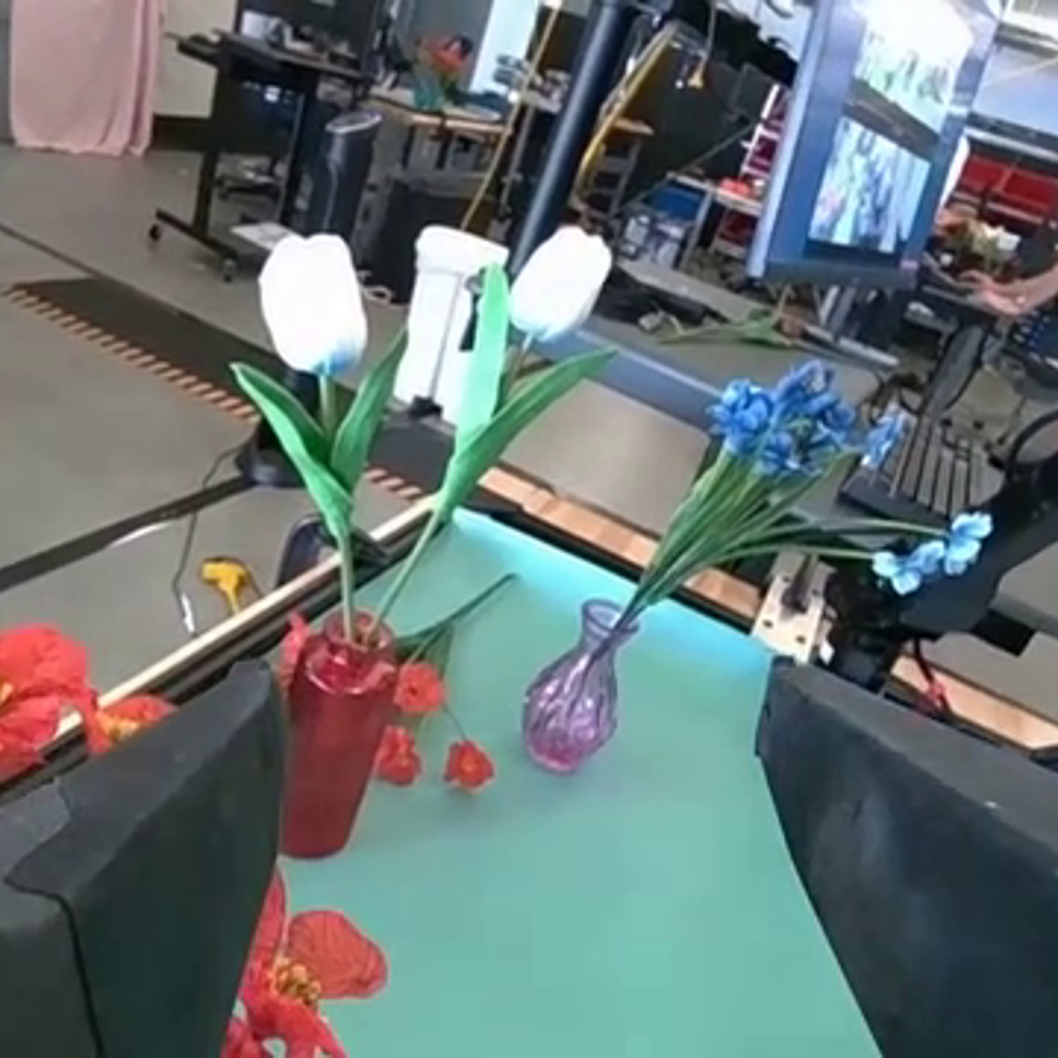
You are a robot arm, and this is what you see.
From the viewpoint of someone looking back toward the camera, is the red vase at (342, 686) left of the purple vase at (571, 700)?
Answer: no
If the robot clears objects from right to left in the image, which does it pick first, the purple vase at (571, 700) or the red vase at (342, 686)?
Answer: the purple vase
